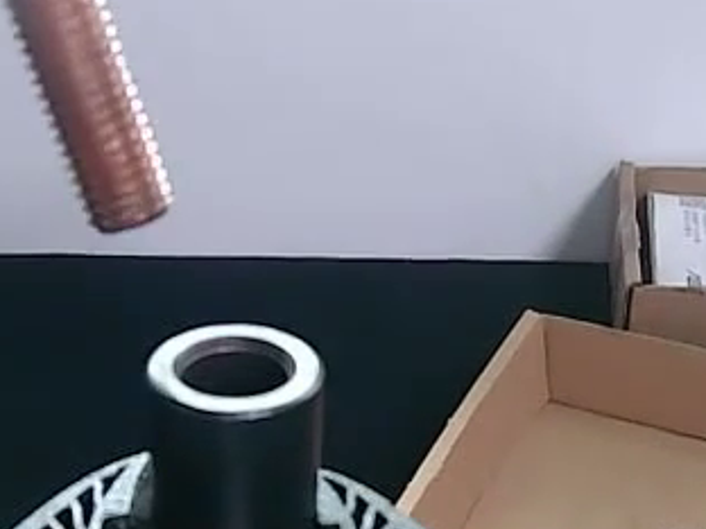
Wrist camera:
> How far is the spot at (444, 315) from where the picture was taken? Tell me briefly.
Its depth is about 0.476 m.
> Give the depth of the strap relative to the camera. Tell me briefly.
I can't see the strap here.
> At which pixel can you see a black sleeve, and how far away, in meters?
(234, 460), 0.109 m
